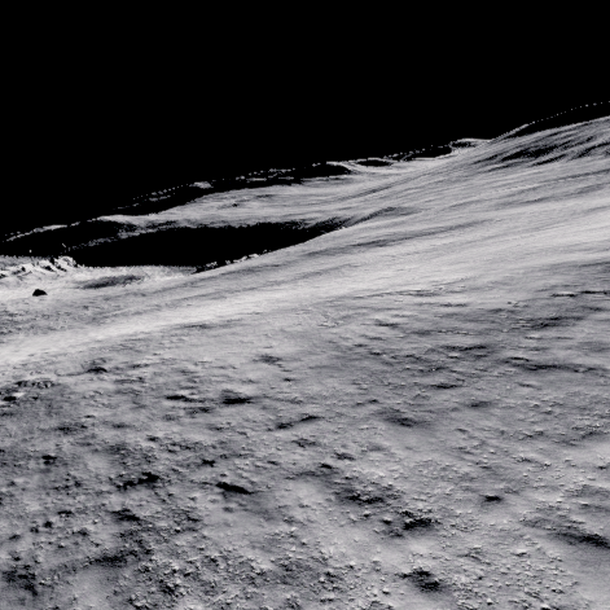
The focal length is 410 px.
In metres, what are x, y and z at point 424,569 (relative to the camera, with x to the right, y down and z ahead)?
(1.72, 3.88, 6.12)

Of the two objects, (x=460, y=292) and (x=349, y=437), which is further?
(x=460, y=292)

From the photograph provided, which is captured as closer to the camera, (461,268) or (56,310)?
(461,268)

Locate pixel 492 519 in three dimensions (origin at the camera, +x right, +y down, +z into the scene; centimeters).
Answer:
(297, 346, 682)

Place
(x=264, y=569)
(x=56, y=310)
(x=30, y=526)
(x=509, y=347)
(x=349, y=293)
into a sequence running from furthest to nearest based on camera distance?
(x=56, y=310) > (x=349, y=293) > (x=509, y=347) > (x=30, y=526) > (x=264, y=569)

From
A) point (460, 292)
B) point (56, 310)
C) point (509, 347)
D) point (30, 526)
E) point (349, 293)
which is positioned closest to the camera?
point (30, 526)

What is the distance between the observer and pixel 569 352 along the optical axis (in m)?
11.8

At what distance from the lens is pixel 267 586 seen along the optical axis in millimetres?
6159

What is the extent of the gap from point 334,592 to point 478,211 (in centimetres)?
6785

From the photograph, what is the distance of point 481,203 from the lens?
74604mm

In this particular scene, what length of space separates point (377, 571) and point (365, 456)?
2753 mm

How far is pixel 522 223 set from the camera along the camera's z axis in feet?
151

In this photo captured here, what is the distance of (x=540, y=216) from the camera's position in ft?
159

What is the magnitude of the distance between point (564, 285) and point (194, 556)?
16.5 meters

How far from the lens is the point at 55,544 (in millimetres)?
7496

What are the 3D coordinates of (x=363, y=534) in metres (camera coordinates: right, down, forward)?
(0.94, 3.83, 6.88)

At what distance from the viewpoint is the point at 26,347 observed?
105 feet

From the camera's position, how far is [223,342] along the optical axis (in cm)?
1808

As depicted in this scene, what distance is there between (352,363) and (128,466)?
7230 millimetres

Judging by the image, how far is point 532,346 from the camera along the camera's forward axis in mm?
12486

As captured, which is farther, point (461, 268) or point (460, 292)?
point (461, 268)

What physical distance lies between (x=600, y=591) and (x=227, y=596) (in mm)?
4997

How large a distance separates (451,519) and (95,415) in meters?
10.7
